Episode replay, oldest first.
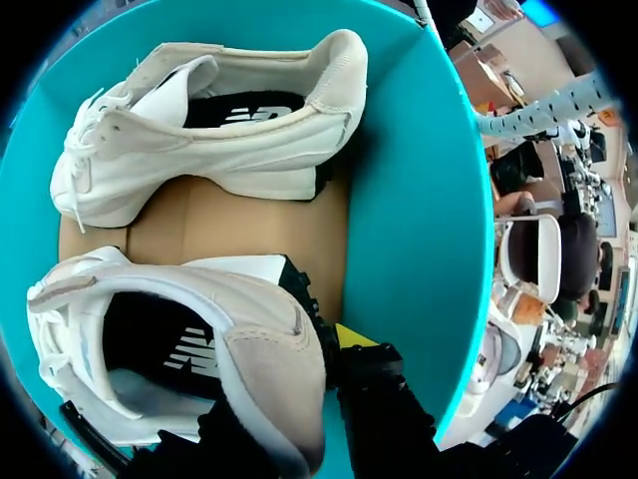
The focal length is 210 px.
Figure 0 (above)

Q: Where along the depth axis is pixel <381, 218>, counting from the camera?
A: 137 mm
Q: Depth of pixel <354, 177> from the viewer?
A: 182 mm
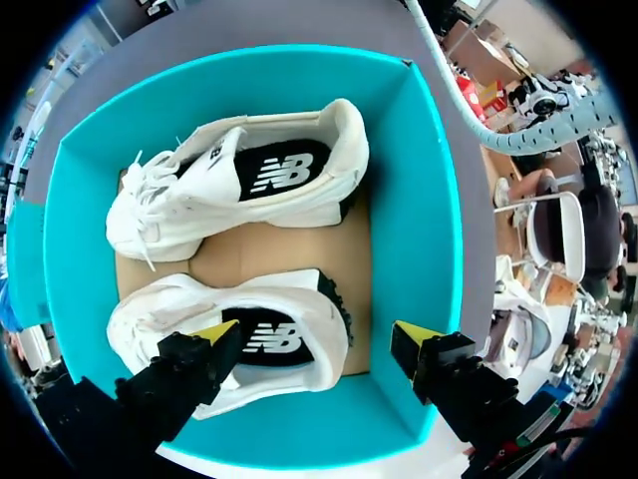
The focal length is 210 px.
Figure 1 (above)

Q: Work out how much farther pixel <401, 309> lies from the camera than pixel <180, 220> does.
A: 29 mm
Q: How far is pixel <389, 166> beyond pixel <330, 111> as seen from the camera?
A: 53 mm
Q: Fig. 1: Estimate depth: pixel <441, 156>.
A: 100 mm
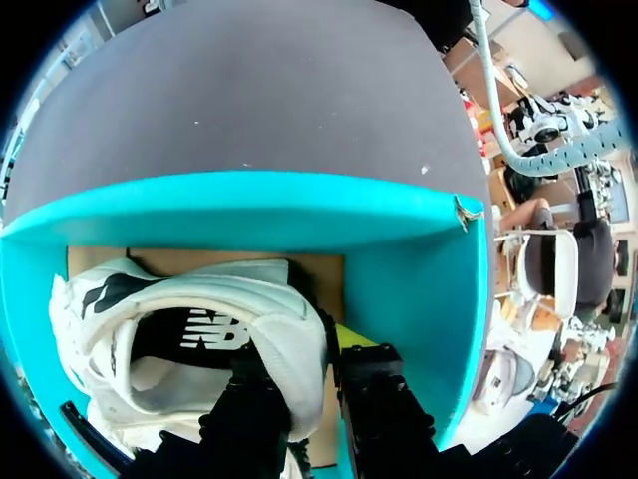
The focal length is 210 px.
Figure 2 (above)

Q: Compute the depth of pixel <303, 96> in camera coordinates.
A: 188 mm
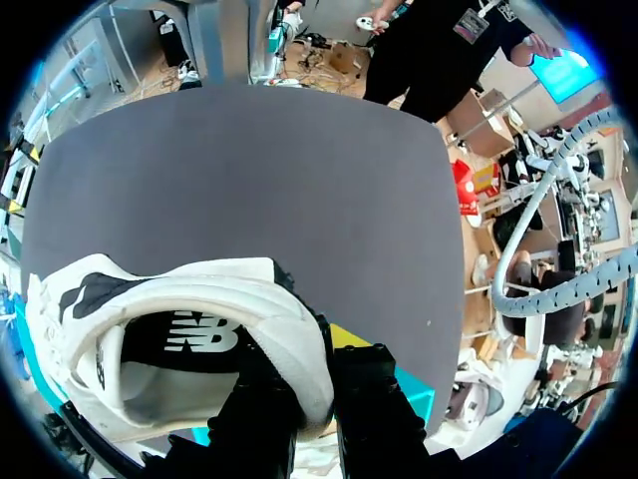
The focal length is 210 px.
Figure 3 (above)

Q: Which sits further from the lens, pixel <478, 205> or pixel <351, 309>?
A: pixel <478, 205>
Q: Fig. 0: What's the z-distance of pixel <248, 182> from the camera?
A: 145 mm
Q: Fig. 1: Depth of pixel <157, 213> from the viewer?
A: 128 mm
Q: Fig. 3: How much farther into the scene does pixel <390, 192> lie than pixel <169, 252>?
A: 111 mm
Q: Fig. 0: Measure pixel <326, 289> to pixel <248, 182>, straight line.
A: 111 mm
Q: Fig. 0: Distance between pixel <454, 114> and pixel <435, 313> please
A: 95 mm
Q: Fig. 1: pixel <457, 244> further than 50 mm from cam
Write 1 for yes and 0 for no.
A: 1
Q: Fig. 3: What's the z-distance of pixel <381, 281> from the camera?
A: 398 mm
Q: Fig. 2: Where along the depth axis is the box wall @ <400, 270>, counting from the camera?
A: 90 mm
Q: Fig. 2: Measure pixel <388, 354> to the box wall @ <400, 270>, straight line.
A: 38 mm
